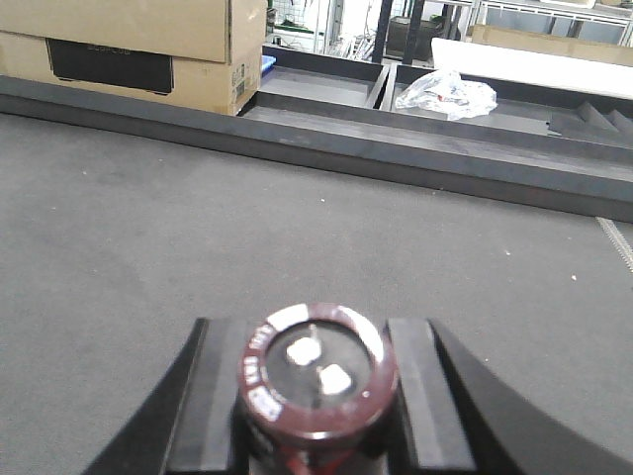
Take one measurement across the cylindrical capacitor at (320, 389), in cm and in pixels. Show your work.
True span ≈ 2.8 cm
Opposite edges: (239, 389), (395, 389)
Apparent span = 395 - 239 = 156 px
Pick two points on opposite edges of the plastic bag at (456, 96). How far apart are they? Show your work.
True span ≈ 27.4 cm
Opposite edges: (410, 86), (496, 105)
Apparent span = √((496 - 410)² + (105 - 86)²) = 88 px
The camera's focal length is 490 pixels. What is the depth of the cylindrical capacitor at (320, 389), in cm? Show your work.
Depth = focal length · true span / apparent span = 490 · 2.8 / 156 = 8.8 cm
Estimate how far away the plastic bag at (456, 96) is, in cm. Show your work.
Depth = focal length · true span / apparent span = 490 · 27.4 / 88 = 152.6 cm
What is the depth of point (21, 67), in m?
0.954
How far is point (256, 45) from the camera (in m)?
1.047
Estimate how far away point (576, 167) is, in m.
1.006
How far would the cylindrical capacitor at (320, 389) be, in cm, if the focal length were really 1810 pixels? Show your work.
Depth = focal length · true span / apparent span = 1810 · 2.8 / 156 = 32.5 cm
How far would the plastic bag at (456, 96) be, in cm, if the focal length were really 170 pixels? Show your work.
Depth = focal length · true span / apparent span = 170 · 27.4 / 88 = 52.9 cm
